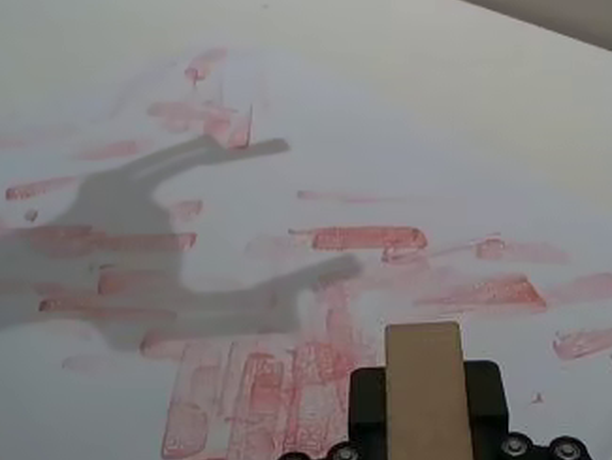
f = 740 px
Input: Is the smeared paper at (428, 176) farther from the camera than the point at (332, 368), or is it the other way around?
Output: The smeared paper at (428, 176)
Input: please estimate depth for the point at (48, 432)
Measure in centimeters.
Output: About 23.0 cm
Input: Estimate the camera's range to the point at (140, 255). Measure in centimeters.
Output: About 28.6 cm
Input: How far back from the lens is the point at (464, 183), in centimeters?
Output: About 30.9 cm
